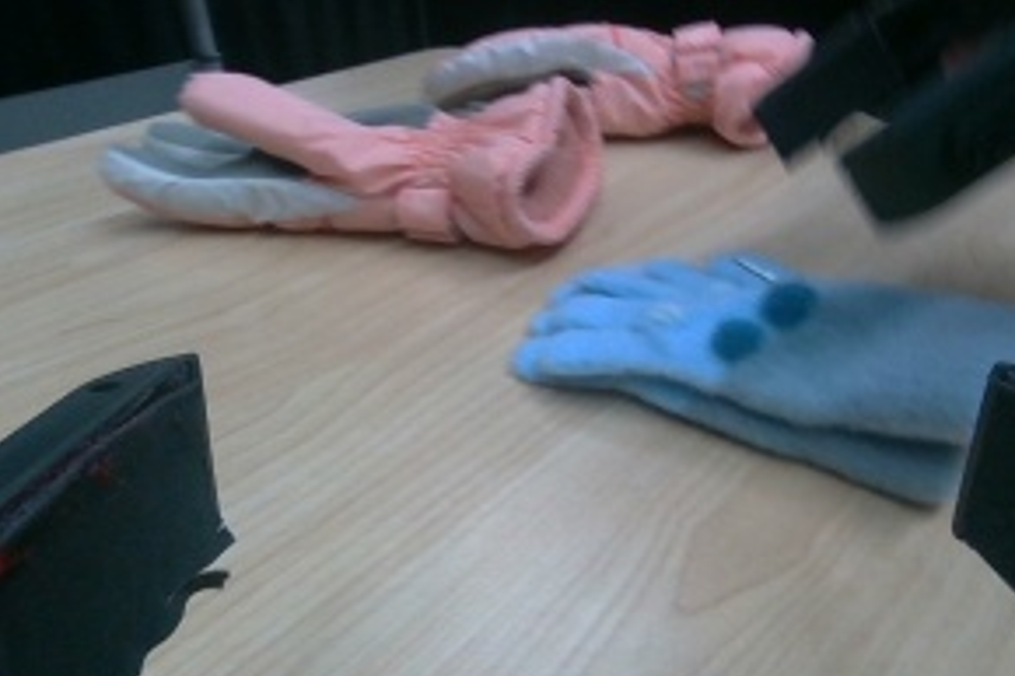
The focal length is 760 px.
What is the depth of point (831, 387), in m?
0.18
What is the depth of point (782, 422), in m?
0.19
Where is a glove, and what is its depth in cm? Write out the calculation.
Position in the image: (687, 78)
Endpoints: (613, 134), (620, 26)
Size in pixels = sqrt((620 - 613)^2 + (134 - 26)^2) = 108 px
Actual size ≈ 5.6 cm
Distance = focal length * actual size / size in pixels = 760 * 5.6 / 108 = 39.4 cm
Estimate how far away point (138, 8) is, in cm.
144.6
